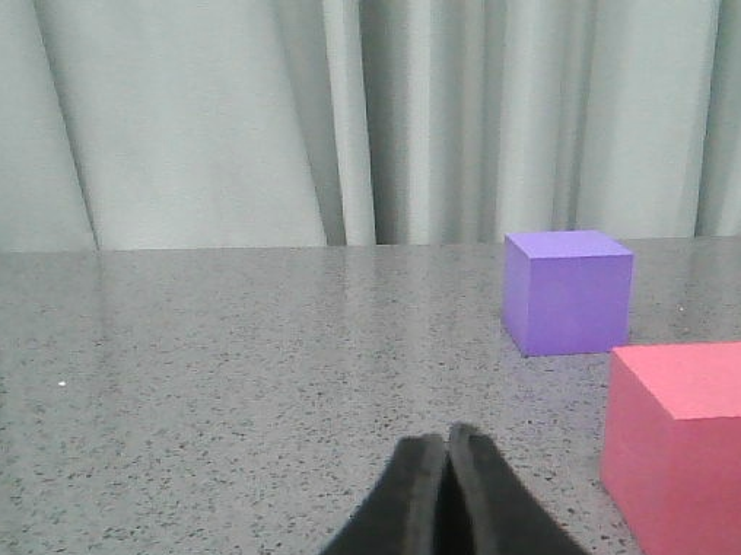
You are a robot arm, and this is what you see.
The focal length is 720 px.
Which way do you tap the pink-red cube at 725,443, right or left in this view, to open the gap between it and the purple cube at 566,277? right
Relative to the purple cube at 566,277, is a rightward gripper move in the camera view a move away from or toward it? toward
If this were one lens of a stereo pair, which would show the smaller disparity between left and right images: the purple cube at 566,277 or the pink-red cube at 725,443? the purple cube
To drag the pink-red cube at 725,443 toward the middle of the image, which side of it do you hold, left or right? left
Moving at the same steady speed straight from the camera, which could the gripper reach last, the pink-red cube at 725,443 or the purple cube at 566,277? the purple cube
